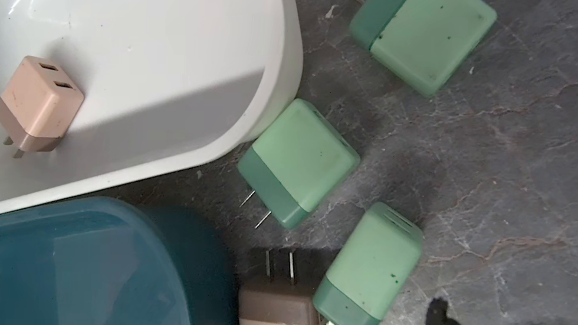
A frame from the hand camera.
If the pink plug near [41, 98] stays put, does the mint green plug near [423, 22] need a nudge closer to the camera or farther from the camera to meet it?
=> farther
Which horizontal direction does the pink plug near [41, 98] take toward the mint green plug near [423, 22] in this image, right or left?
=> right
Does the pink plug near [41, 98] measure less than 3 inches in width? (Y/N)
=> Y
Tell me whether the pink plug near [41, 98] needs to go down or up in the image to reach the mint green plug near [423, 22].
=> up
